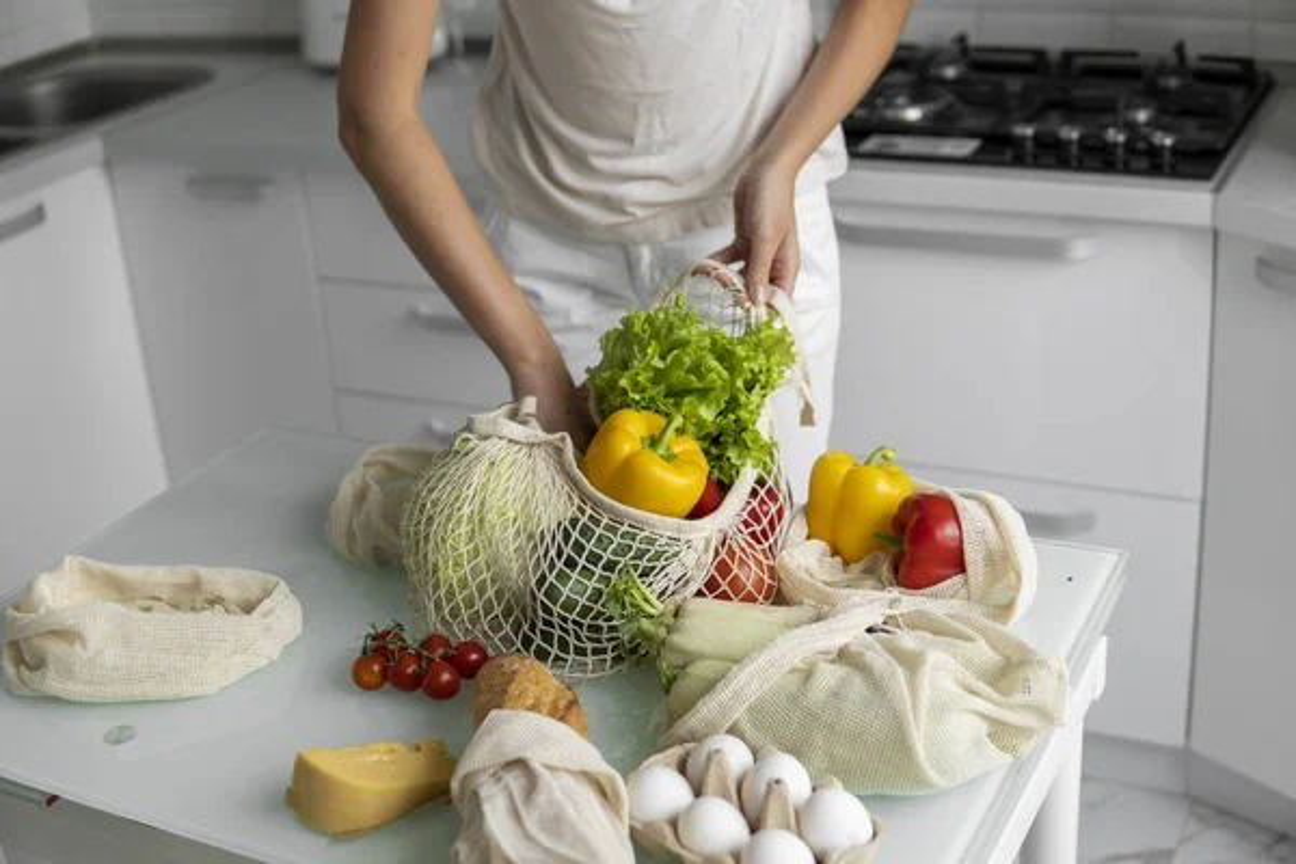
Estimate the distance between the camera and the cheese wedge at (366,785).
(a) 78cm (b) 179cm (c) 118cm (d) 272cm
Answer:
(b)
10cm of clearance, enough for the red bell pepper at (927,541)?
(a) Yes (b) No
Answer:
(a)
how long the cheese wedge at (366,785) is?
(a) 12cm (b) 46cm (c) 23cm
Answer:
(a)
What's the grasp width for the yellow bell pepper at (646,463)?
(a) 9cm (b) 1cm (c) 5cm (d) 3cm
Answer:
(a)
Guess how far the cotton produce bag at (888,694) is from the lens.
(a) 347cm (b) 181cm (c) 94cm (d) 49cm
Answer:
(b)
